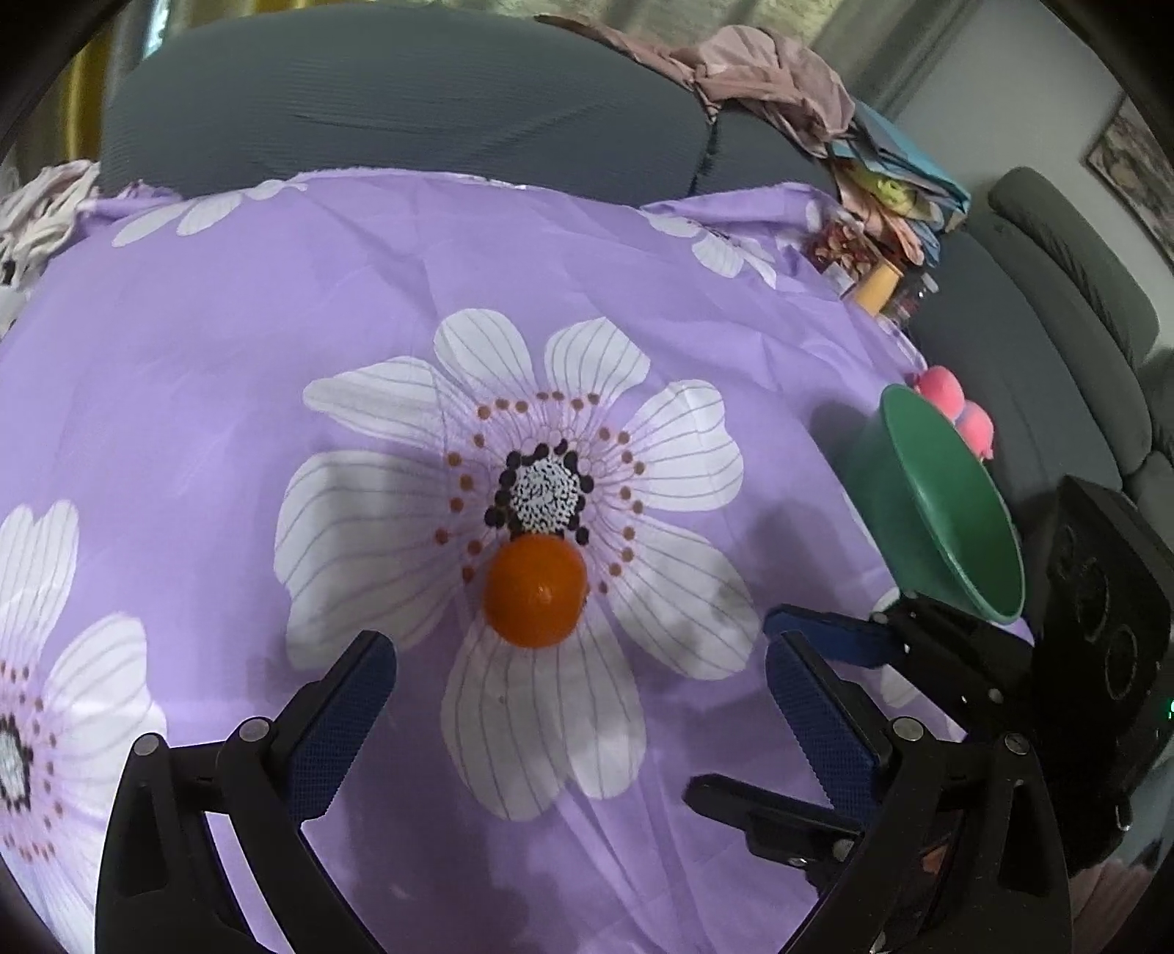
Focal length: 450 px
For grasp planning: is the width of the small orange at (536, 584) more than 2 cm? Yes or no?
Yes.
Answer right or left: where is the small orange at (536, 584) relative to the green bowl at (902, 465) in the photo?
left
Taking the small orange at (536, 584) as the reference, is the green bowl at (902, 465) farther or closer from the camera's point of view?
farther
